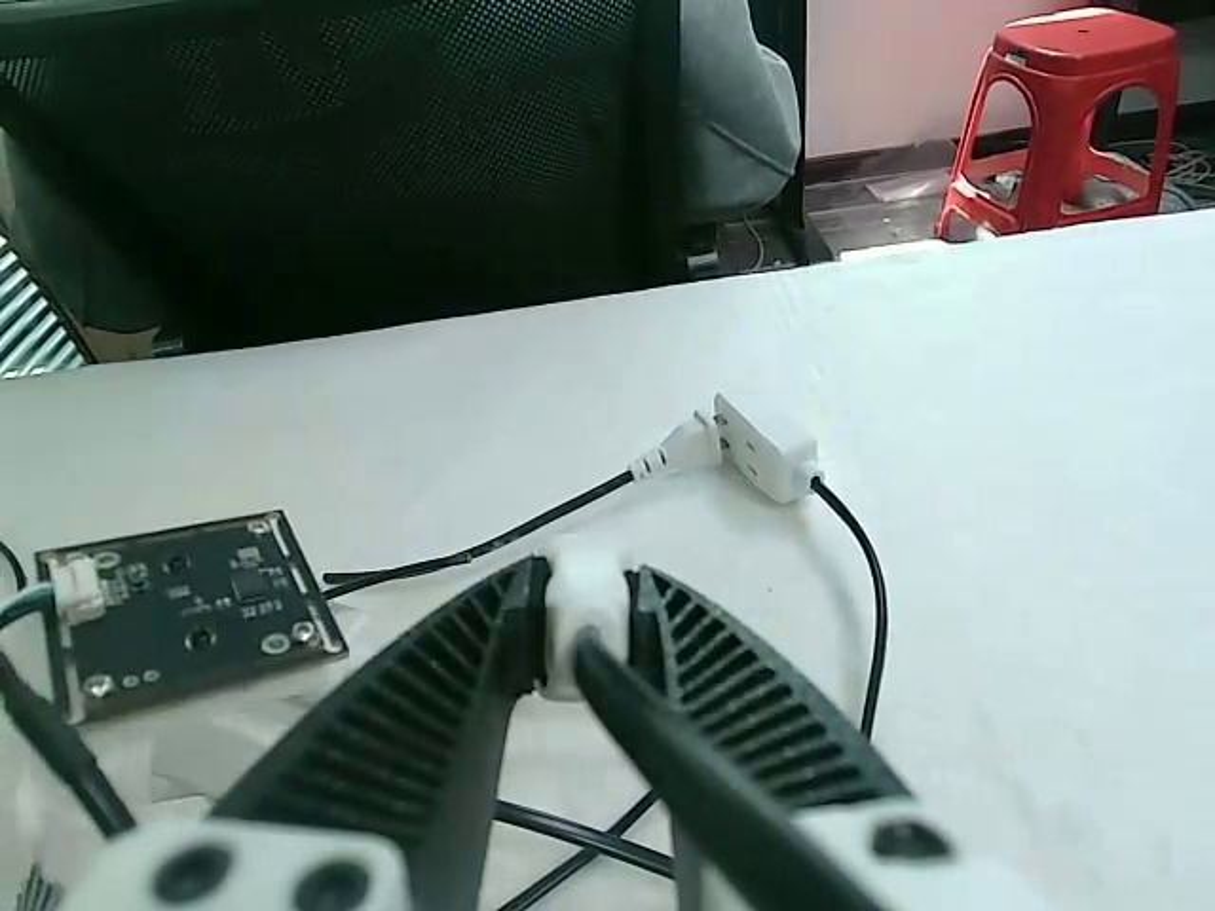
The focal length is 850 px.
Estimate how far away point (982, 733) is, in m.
0.26
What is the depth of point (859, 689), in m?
0.27
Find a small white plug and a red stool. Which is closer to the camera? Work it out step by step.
Small white plug: pixel (578, 602), depth ≈ 12.1 cm
Red stool: pixel (1075, 86), depth ≈ 126.8 cm
Comparison: 12.1 < 126.8
Closer to the camera: small white plug
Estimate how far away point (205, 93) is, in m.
0.55
